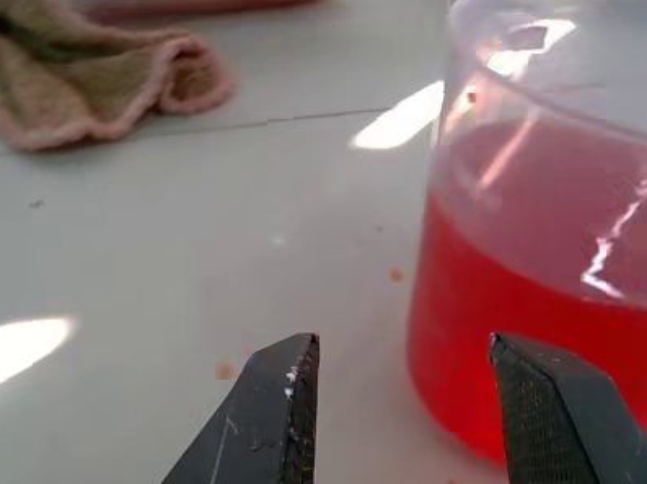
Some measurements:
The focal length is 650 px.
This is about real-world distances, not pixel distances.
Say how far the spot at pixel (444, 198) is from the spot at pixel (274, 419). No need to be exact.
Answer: approx 10 centimetres
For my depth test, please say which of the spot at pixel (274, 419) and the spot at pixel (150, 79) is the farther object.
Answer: The spot at pixel (150, 79), I'd say.
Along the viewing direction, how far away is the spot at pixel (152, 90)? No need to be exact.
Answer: Around 32 centimetres.
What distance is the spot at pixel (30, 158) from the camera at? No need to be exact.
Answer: It's 28 centimetres away.
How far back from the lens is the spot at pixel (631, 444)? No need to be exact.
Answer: It's 6 centimetres away.
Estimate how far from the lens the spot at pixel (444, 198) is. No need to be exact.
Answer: Depth: 15 centimetres.
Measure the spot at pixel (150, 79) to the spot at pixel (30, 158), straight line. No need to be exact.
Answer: About 8 centimetres apart.
